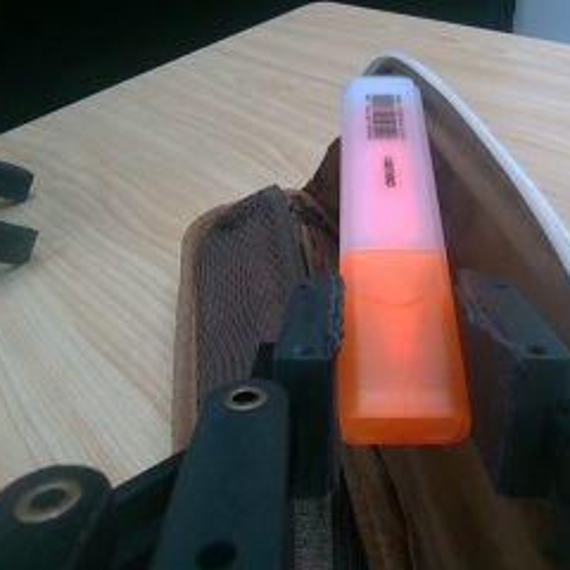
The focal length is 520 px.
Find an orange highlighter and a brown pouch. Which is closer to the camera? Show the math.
Orange highlighter: at (402, 390), depth ≈ 8.6 cm
Brown pouch: at (257, 231), depth ≈ 21.5 cm
Depths: 8.6 < 21.5
Closer: orange highlighter
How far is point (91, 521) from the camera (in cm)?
5.3
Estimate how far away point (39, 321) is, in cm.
27.5
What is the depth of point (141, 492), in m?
0.063
